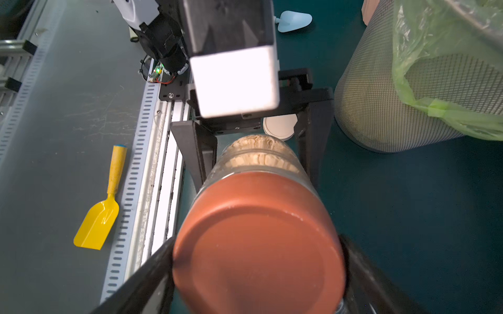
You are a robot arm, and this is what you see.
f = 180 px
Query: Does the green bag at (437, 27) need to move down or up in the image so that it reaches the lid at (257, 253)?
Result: Down.
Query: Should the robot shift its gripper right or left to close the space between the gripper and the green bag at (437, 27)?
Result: Right.
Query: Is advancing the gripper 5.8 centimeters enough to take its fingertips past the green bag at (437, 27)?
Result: No.
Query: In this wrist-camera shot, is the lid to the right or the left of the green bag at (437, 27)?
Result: Left.
